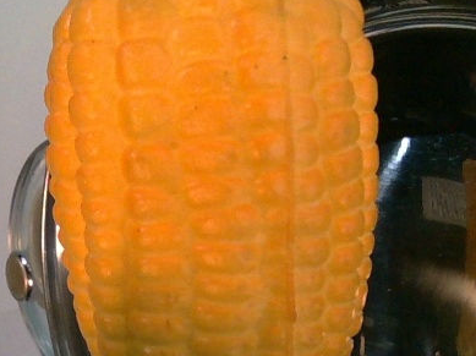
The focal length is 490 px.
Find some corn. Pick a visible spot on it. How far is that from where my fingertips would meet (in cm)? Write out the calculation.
Where the fingertips would meet: pixel (211, 353), depth ≈ 10.0 cm
Corn: pixel (212, 91), depth ≈ 5.9 cm
Ahead = object depth - fingertip depth = 5.9 - 10.0 = -4.1 cm
Right of the fingertips ≈ -0.3 cm
Down from the fingertips ≈ -4.1 cm
Distance = sqrt(ahead^2 + right^2 + down^2) = sqrt((-4.1)^2 + (-0.3)^2 + (-4.1)^2) = 5.8 cm
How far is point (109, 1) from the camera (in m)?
0.064
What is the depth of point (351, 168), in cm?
6.5
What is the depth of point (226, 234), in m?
0.060
